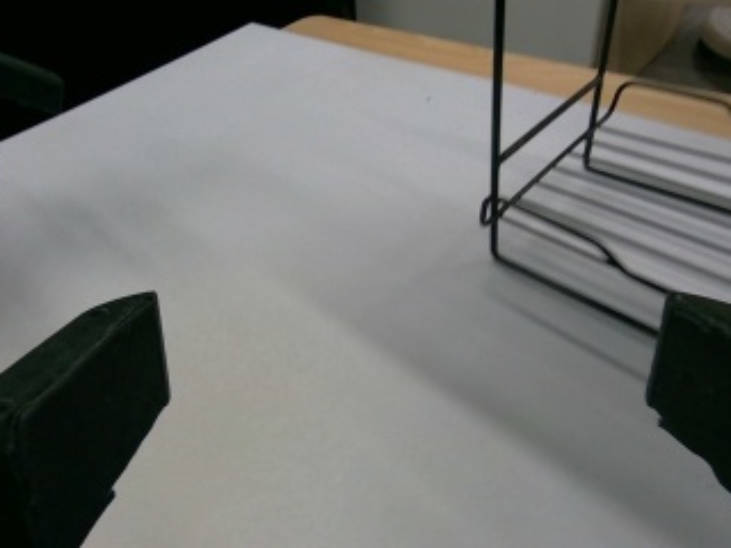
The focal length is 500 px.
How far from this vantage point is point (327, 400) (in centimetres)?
23.9

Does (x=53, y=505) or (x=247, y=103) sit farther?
(x=247, y=103)

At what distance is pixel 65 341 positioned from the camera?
71mm

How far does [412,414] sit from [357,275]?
0.097m

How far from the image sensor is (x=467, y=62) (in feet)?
1.645

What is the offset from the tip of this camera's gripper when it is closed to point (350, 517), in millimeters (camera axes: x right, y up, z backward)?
(-14, -92, -88)

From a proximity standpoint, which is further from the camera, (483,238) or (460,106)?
(460,106)

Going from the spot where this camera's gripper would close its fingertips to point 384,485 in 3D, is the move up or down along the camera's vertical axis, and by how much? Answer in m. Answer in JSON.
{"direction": "down", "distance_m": 0.082}

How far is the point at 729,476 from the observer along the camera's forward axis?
0.252 feet

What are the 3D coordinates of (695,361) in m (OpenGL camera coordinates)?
(0.054, -0.014, -0.081)

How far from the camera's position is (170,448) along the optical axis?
0.764 feet

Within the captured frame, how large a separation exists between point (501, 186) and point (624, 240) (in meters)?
0.086

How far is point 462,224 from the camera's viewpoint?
0.312 m

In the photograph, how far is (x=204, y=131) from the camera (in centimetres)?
45.4

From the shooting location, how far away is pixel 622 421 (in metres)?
0.211

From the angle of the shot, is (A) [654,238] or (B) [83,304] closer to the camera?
(A) [654,238]

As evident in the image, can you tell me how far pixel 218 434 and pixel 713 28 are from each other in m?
1.933

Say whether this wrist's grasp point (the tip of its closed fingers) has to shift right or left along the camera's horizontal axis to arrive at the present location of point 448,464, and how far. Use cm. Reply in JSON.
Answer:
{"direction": "right", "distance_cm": 2.7}

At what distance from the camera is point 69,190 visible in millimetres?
413

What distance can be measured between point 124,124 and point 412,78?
11.31 inches

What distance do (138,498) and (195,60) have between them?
1.712ft

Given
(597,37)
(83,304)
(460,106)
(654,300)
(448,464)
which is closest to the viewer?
(448,464)

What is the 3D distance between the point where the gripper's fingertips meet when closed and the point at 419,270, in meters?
0.179

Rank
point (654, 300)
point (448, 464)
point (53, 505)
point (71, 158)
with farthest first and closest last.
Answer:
point (71, 158), point (654, 300), point (448, 464), point (53, 505)

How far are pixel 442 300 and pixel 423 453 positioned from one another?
0.087 meters

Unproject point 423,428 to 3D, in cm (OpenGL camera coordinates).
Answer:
(2.6, -6.9, -22.2)

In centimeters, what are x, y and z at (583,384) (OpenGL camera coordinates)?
(9.9, -5.0, -22.5)
